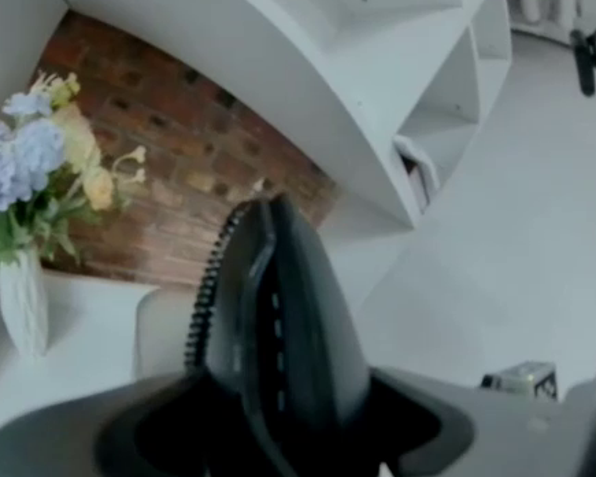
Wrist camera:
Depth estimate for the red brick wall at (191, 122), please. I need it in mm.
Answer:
353 millimeters.
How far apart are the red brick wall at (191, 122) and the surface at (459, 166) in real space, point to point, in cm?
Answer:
57.7 centimeters.
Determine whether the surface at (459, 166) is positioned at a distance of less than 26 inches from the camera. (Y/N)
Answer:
Y.
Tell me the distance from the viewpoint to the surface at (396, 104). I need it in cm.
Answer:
22.5 centimeters.
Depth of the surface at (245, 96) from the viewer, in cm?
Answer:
30.1 centimeters.
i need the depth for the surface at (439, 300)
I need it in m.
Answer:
0.381 meters.
